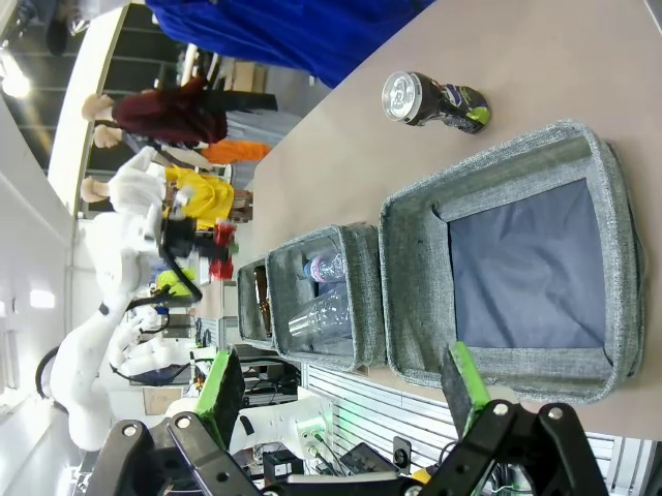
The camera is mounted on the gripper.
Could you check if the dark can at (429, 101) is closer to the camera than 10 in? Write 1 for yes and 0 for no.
0
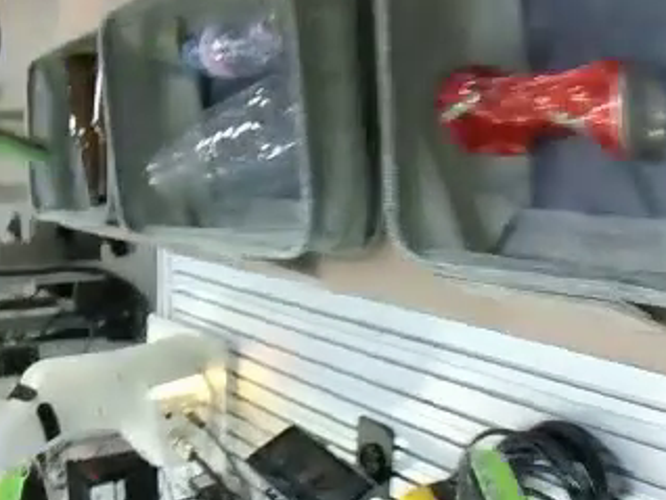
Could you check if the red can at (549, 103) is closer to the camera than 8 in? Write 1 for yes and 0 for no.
0
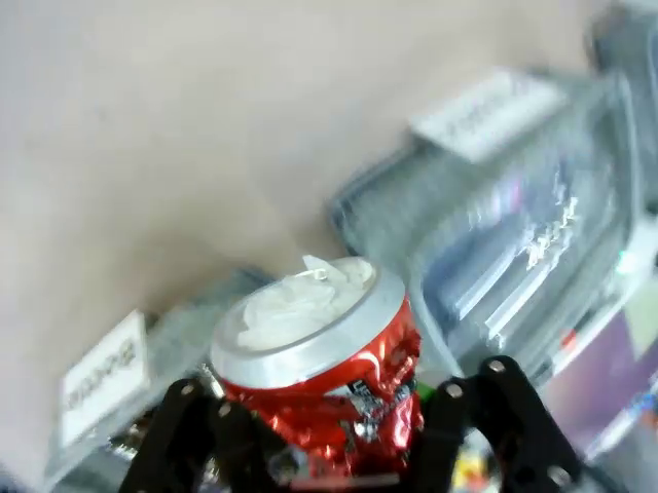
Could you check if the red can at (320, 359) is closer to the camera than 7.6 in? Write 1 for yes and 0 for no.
1
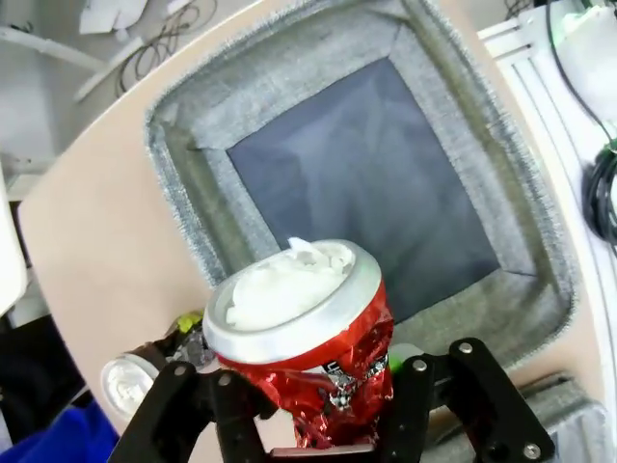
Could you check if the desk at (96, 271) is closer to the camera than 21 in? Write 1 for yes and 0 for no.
1
